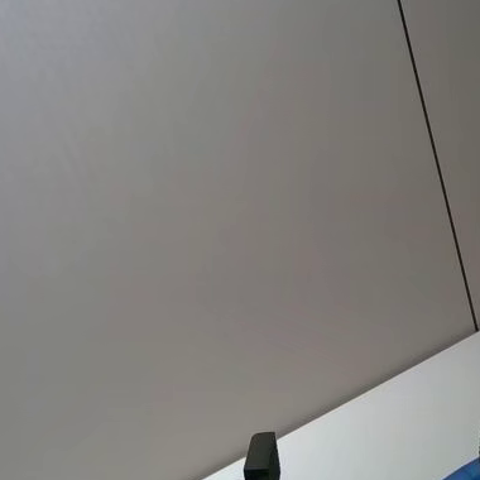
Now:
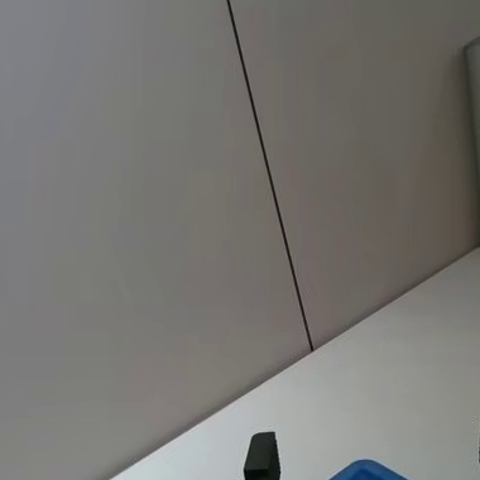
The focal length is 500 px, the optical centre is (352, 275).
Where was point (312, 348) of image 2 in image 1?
[476, 328]
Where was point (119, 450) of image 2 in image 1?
[292, 409]
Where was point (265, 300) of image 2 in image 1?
[429, 276]
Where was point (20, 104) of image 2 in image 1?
[212, 98]
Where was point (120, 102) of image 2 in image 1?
[293, 89]
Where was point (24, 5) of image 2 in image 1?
[215, 11]
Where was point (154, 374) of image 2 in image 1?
[323, 342]
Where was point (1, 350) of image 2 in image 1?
[199, 312]
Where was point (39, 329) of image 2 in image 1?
[228, 295]
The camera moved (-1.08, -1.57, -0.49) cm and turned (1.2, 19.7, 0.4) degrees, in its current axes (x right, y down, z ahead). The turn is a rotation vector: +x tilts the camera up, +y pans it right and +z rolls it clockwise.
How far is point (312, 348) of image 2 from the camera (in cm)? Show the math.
In image 1: (476, 328)
Lens distortion: small
Without the rotation = (476, 328) rotated by (-1.2, -19.7, -0.4) degrees = (302, 337)
Disparity in y = 337 - 348 = -11 px
Pixels from centre = 337 - 275 = 62 px
Depth = (focal length · move down - pixels from centre · move ahead) / disparity = (500 · (-1.57) - 62 · (-0.49)) / (-11) = (-785 - (-30.38)) / (-11) = -754.62 / (-11) = 68.6 cm
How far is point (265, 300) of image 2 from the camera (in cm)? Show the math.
In image 1: (429, 276)
Lens distortion: small
Without the rotation = (429, 276) rotated by (-1.2, -19.7, -0.4) degrees = (255, 287)
Disparity in y = 287 - 300 = -13 px
Pixels from centre = 287 - 275 = 12 px
Depth = (focal length · move down - pixels from centre · move ahead) / disparity = (500 · (-1.57) - 12 · (-0.49)) / (-13) = (-785 - (-5.88)) / (-13) = -779.12 / (-13) = 59.9 cm
